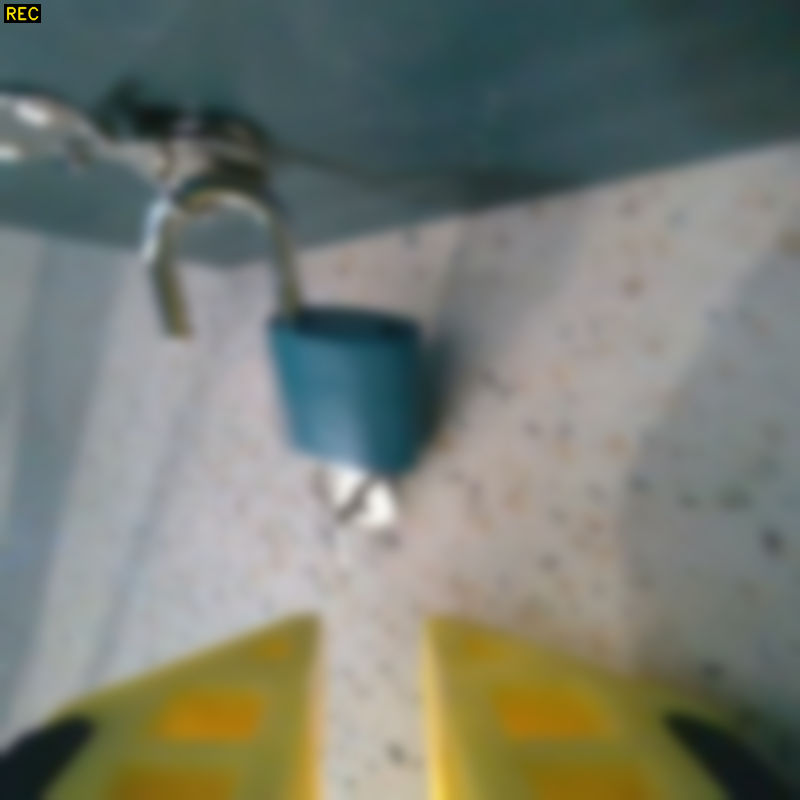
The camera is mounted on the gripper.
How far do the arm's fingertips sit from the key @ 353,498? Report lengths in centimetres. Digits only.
3.7
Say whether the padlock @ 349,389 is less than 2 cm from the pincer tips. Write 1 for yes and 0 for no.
0
